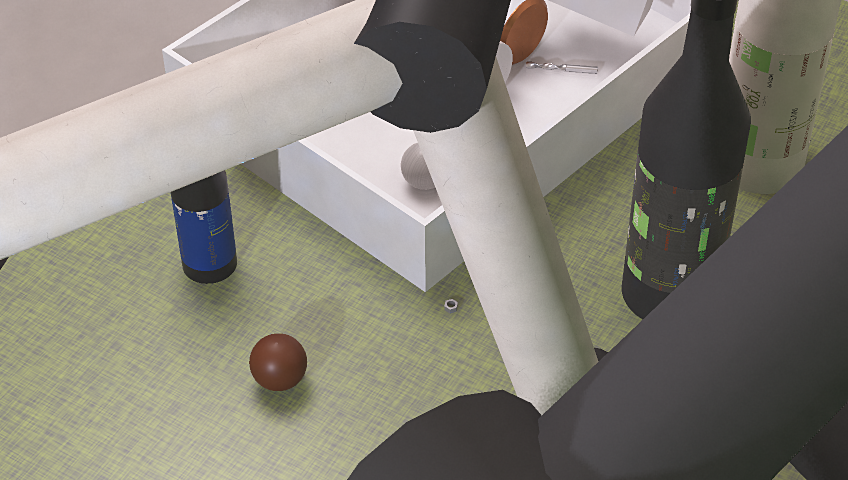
What's the camera's distance to the ball near (278, 362)? Use a full sentence.
The distance from the camera to the ball near (278, 362) is 1.24 meters.

please estimate depth for the bottle near (686, 162)
Use a full sentence.
From the viewpoint of this photo, the bottle near (686, 162) is 1.18 meters away.

From the camera, how far is pixel (244, 51)? Use a full sentence.
Along the camera's viewing axis, pixel (244, 51) is 0.80 meters out.

Can you tell if pixel (553, 264) is more than 1.3 meters away from the camera?
no

What is the Euclidean distance between the ball near (278, 362) and the bottle near (686, 162)? Use a full sentence.
The ball near (278, 362) and the bottle near (686, 162) are 0.33 meters apart.

What is the depth value of pixel (22, 208)? Use a full sentence.
The distance from the camera to pixel (22, 208) is 0.77 meters.

